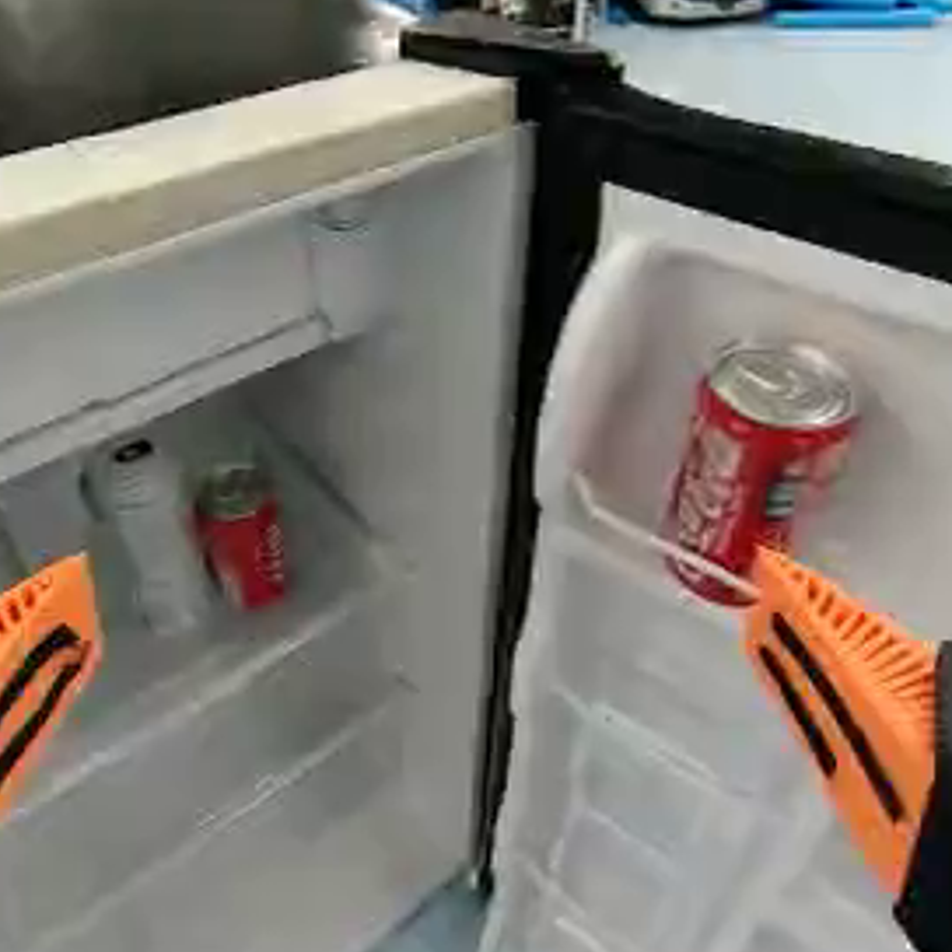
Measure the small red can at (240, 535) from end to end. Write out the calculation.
True size: about 10.6 cm
Edges: (229, 463), (253, 608)
Size in pixels = sqrt((253 - 229)^2 + (608 - 463)^2) = 147 px
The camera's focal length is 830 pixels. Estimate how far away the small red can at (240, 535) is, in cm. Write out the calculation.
Depth = focal length * true size / size in pixels = 830 * 10.6 / 147 = 59.9 cm
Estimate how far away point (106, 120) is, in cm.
29.6
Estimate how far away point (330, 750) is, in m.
0.73
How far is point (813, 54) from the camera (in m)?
2.81
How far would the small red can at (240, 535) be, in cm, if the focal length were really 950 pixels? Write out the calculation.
Depth = focal length * true size / size in pixels = 950 * 10.6 / 147 = 68.5 cm
